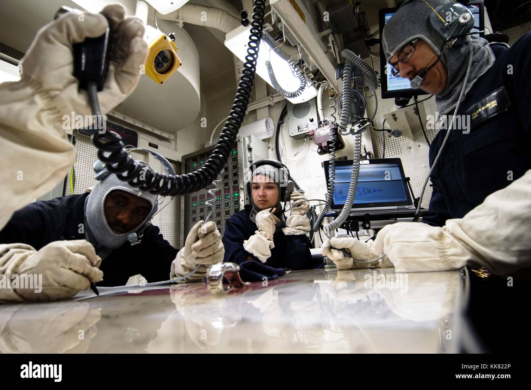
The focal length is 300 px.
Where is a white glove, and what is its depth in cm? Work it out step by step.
Location: (402, 249)
Endpoints: (321, 250), (465, 249)
Span in the image = sqrt((465 - 321)**2 + (250 - 249)**2) = 144 px
Real span ~ 31.7 cm
Distance = focal length * real span / span in the image = 300 * 31.7 / 144 = 66.0 cm
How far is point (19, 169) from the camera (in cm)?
42.2
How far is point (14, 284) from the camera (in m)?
0.643
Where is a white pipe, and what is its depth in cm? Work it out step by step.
Location: (205, 17)
Endpoints: (162, 15), (239, 23)
Span in the image = sqrt((239 - 162)**2 + (23 - 15)**2) = 77 px
Real span ~ 41.1 cm
Distance = focal length * real span / span in the image = 300 * 41.1 / 77 = 160.1 cm
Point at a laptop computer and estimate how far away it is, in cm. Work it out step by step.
Location: (372, 186)
Endpoints: (326, 178), (409, 192)
Span in the image = sqrt((409 - 326)**2 + (192 - 178)**2) = 84 px
Real span ~ 38.9 cm
Distance = focal length * real span / span in the image = 300 * 38.9 / 84 = 138.9 cm
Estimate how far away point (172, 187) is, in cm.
55.1
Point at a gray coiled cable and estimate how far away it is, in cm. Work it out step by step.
Location: (291, 65)
Endpoints: (264, 31), (297, 96)
Span in the image = sqrt((297 - 264)**2 + (96 - 31)**2) = 73 px
Real span ~ 36.0 cm
Distance = focal length * real span / span in the image = 300 * 36.0 / 73 = 147.9 cm
